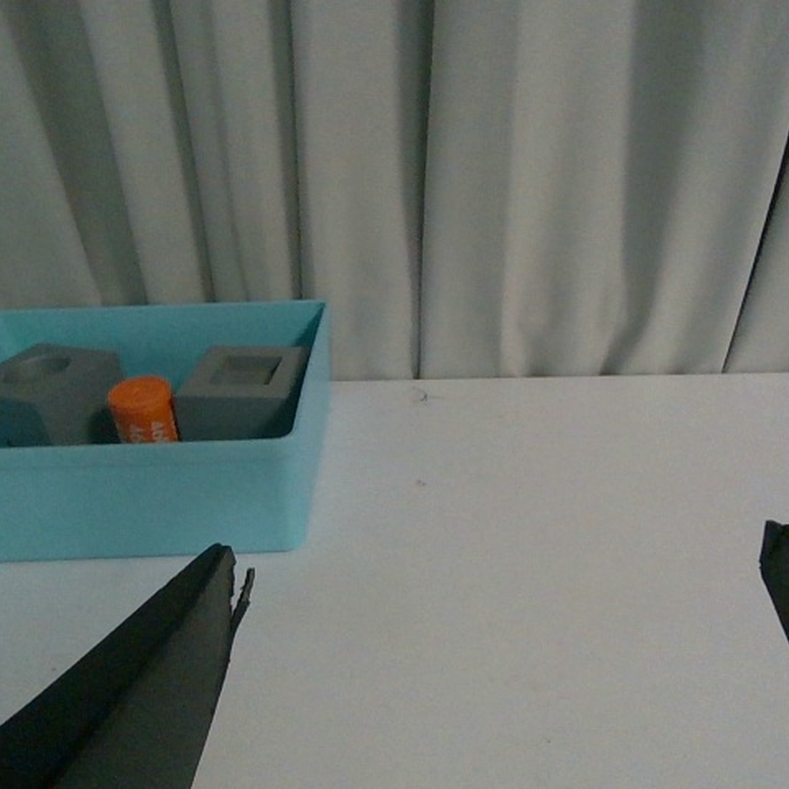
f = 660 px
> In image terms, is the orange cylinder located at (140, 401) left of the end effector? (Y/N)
Y
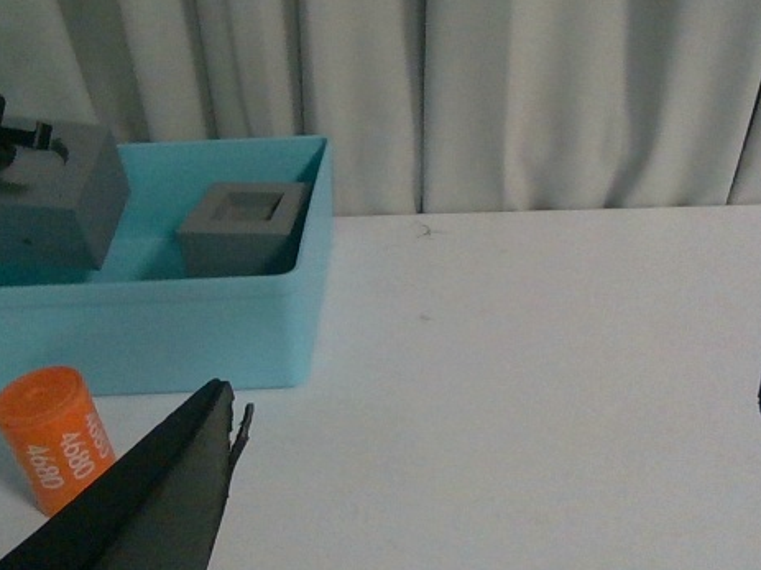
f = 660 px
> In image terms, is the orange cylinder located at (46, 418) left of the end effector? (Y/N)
Y
